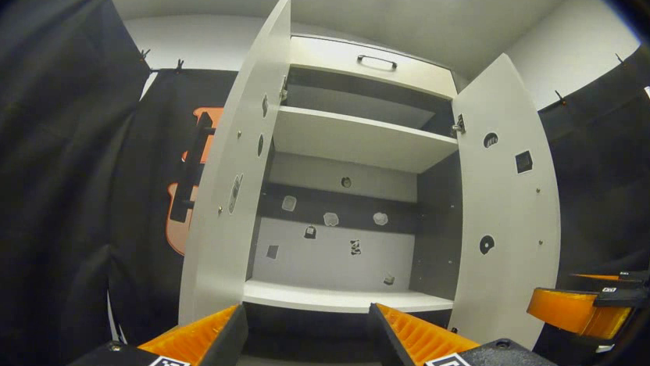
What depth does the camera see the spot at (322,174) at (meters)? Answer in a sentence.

Its depth is about 0.787 m.

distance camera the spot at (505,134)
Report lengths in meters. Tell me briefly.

0.399 m from the camera.

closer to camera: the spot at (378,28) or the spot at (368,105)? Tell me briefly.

Going with the spot at (368,105).

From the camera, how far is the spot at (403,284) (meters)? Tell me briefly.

0.716 m.

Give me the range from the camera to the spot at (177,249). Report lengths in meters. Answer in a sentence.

It's about 0.734 m away.

